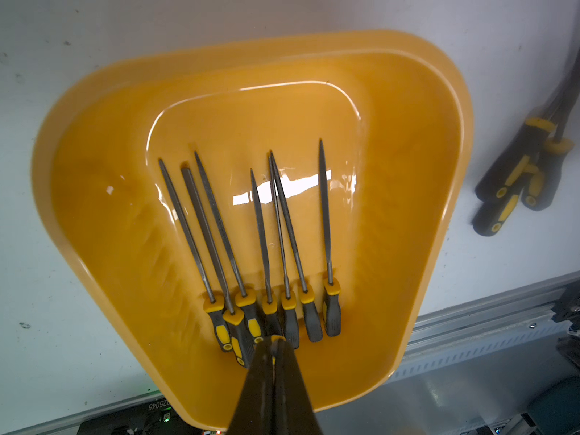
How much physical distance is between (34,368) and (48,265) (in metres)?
0.122

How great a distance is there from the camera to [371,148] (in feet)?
0.523

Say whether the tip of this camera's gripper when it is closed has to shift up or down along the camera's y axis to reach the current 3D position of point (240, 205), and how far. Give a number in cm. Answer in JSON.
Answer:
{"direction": "up", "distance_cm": 5.7}

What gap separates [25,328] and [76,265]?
0.556ft

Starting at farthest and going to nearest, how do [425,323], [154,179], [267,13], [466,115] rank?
1. [425,323]
2. [154,179]
3. [267,13]
4. [466,115]

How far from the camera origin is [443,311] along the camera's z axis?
0.998 ft

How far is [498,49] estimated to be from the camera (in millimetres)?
154

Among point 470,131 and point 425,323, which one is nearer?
point 470,131

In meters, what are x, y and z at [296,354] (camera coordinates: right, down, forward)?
(0.006, 0.126, 0.242)

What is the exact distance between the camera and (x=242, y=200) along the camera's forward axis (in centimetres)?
16.4

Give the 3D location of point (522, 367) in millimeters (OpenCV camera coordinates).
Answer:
(408, 246, 455)

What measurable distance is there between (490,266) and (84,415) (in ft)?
1.531

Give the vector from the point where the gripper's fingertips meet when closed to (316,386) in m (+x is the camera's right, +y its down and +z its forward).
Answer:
(0.029, 0.097, 0.133)

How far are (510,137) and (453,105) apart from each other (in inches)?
5.57

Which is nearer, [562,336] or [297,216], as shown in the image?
[297,216]

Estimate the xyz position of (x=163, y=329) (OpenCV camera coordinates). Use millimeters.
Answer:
(-81, 67, 152)

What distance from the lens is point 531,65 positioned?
0.165 metres

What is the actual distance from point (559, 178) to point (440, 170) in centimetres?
17.2

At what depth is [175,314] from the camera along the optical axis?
17.0 centimetres

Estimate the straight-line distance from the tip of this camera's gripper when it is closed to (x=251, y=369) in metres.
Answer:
0.020

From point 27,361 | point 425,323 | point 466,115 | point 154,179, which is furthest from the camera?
point 425,323

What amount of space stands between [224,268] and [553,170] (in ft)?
0.878

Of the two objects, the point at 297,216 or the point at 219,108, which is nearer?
the point at 219,108

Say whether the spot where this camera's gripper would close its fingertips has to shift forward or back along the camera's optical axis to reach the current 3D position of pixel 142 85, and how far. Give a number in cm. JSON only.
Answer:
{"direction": "back", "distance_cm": 2.3}

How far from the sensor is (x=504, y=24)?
147mm

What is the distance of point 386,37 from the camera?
0.265 feet

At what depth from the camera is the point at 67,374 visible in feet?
0.718
